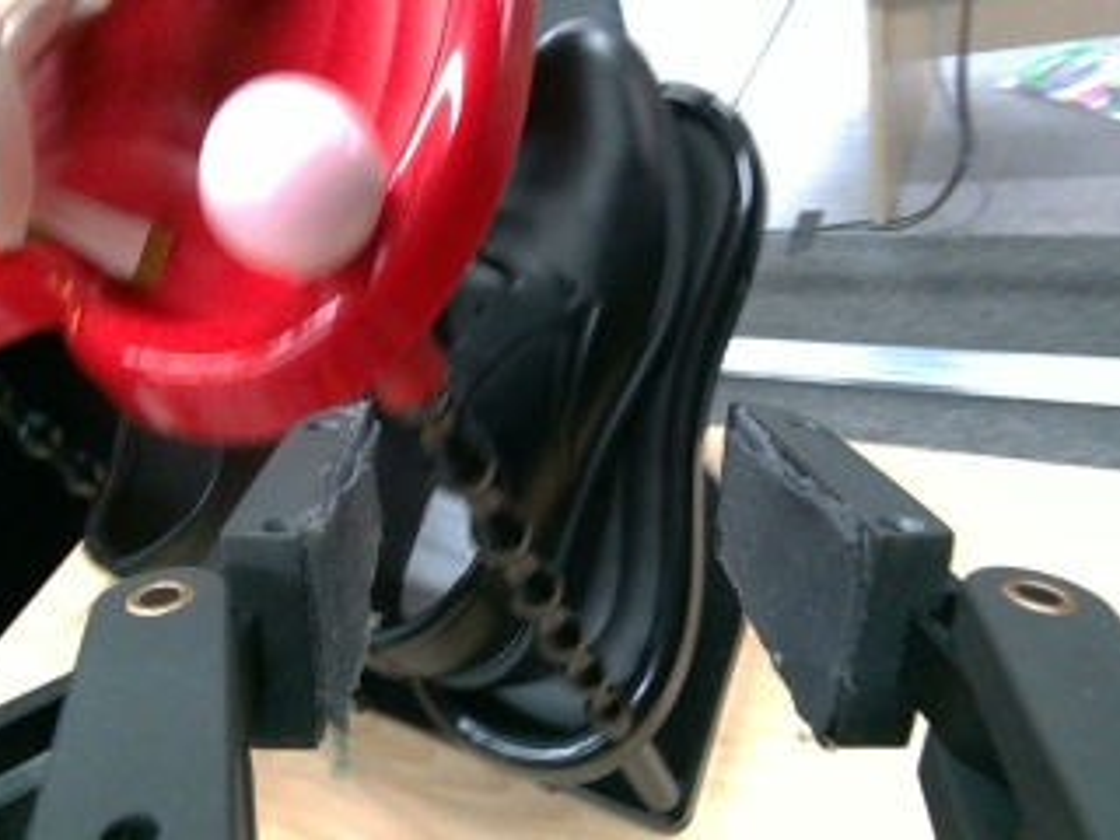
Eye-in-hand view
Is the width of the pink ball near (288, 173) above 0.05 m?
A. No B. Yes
A.
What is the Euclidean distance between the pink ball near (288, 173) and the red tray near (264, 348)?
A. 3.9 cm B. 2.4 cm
A.
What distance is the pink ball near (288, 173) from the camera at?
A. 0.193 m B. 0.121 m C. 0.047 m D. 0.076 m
B.
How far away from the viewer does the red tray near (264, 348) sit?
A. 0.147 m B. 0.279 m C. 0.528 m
A.
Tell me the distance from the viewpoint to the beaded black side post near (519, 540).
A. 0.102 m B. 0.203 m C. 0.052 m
B.
